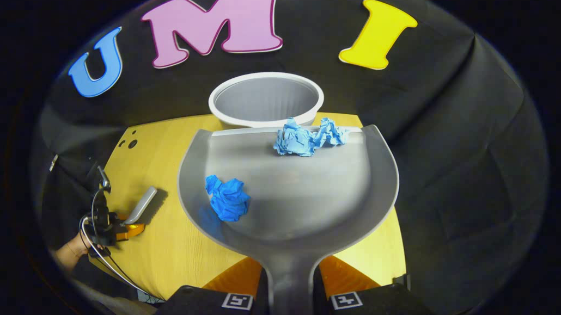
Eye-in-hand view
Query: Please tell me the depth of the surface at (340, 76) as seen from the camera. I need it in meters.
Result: 0.293m.
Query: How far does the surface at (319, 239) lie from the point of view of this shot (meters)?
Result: 0.133m.
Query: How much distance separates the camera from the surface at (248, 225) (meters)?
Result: 0.148m.
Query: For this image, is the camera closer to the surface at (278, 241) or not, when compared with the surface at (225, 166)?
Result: Yes.
